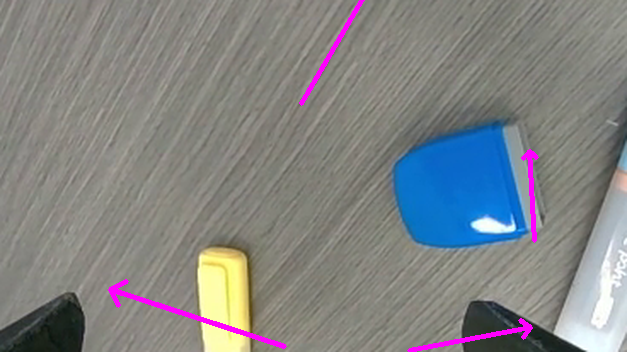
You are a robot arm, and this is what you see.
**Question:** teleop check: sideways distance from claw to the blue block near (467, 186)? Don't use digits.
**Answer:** right: three inches

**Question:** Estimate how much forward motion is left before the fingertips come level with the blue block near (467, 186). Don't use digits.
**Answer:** three inches

